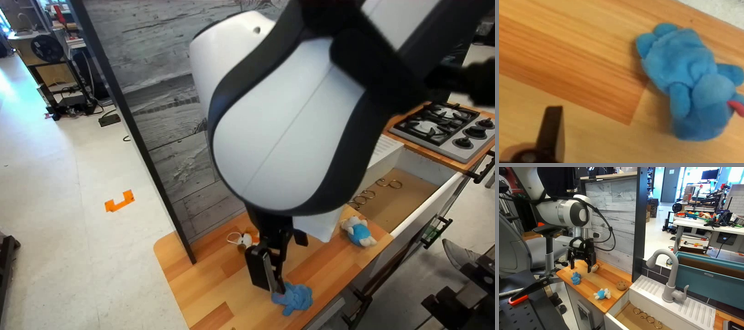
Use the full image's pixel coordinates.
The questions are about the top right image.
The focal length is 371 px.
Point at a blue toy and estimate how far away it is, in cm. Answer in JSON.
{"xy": [687, 72], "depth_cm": 20.1}
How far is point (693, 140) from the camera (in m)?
0.211
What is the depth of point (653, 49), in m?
0.206
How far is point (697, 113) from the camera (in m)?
0.199
